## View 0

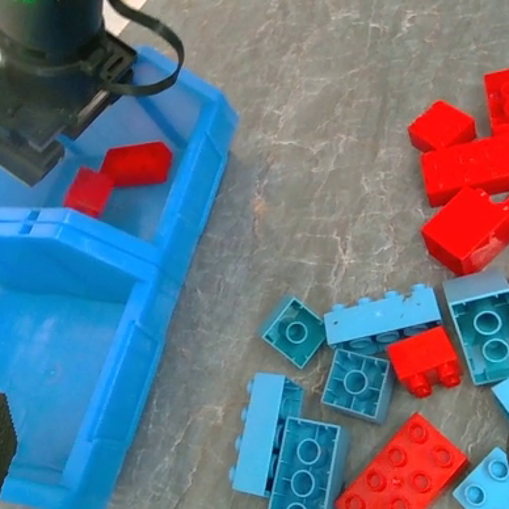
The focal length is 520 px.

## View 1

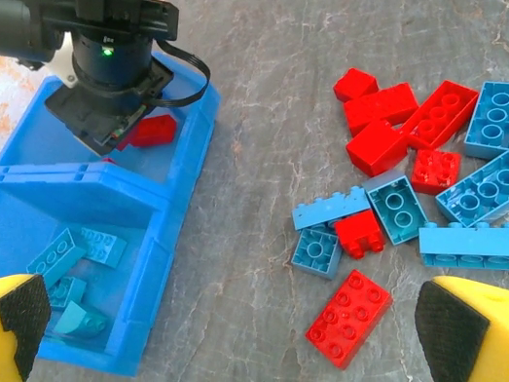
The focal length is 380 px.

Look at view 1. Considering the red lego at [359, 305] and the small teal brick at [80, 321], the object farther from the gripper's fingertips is the small teal brick.
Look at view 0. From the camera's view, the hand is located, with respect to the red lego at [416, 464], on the left.
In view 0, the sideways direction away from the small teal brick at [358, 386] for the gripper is left.
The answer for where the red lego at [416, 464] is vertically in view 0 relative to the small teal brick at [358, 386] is down.
